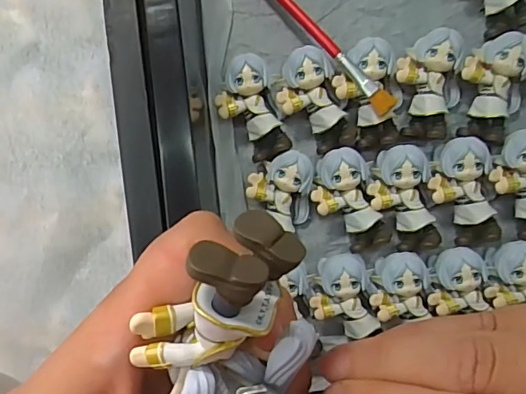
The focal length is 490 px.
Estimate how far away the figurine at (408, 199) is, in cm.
29.3
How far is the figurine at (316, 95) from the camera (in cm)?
29.6
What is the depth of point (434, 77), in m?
0.277
